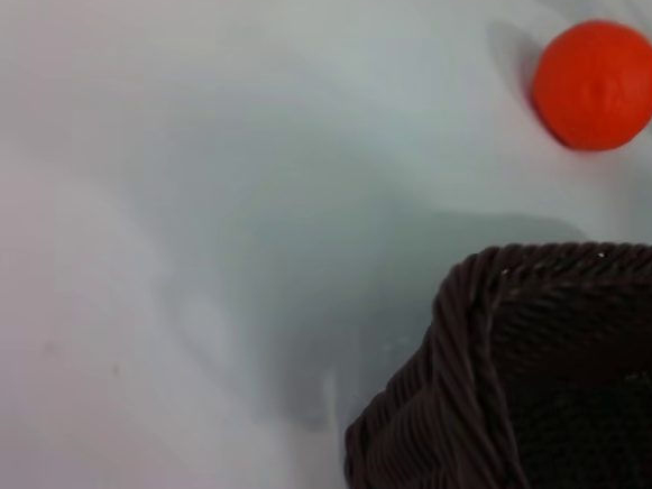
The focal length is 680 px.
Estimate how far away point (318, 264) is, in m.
0.292
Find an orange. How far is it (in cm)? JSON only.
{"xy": [597, 84], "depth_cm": 41.5}
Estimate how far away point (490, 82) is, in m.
0.434
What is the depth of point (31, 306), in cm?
22.2
